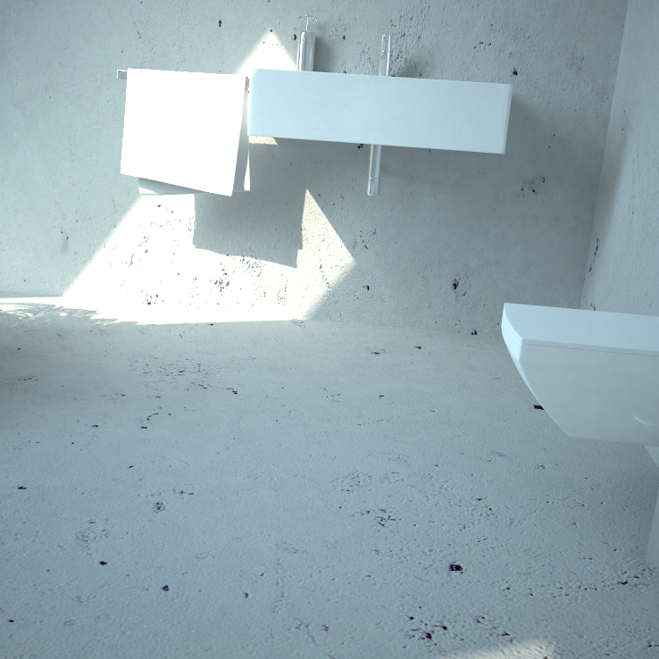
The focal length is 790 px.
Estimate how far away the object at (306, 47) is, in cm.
273.1
